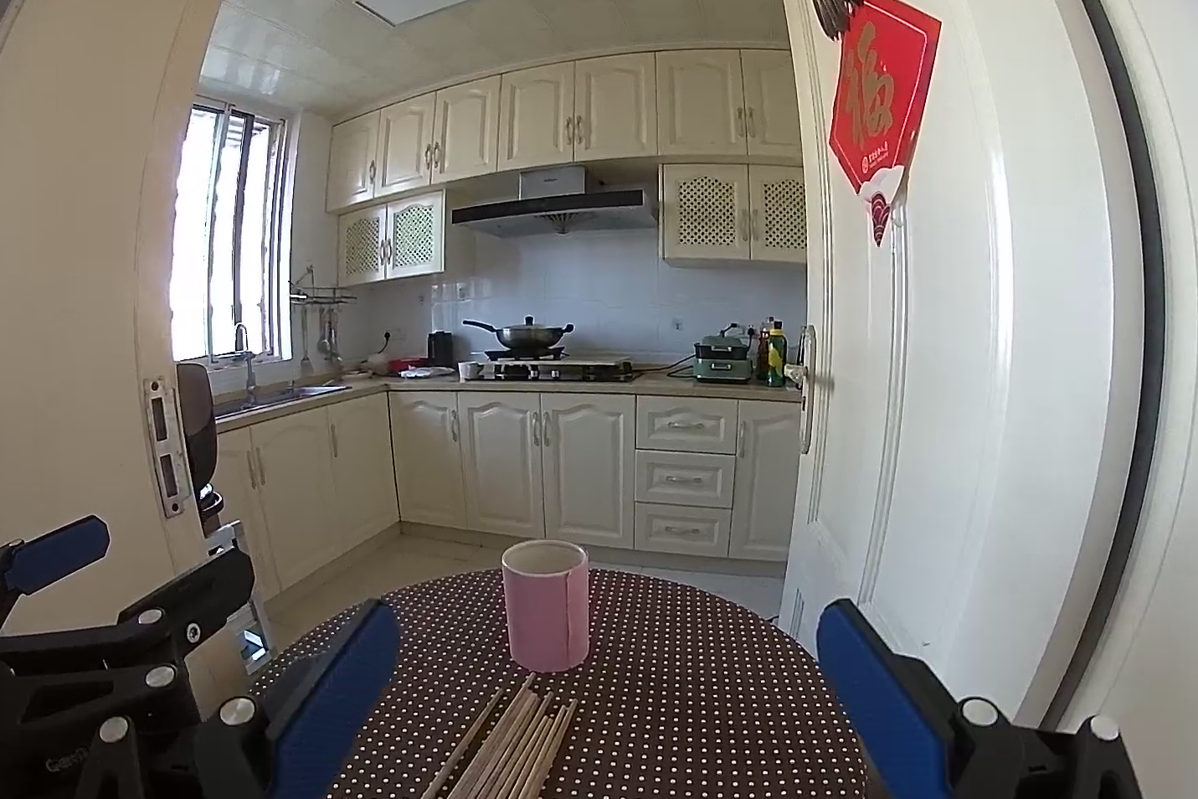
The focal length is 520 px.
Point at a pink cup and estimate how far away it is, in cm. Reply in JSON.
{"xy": [555, 616], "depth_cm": 42.0}
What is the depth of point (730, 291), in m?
2.248
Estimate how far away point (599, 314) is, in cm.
242.0
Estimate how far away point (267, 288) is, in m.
2.052
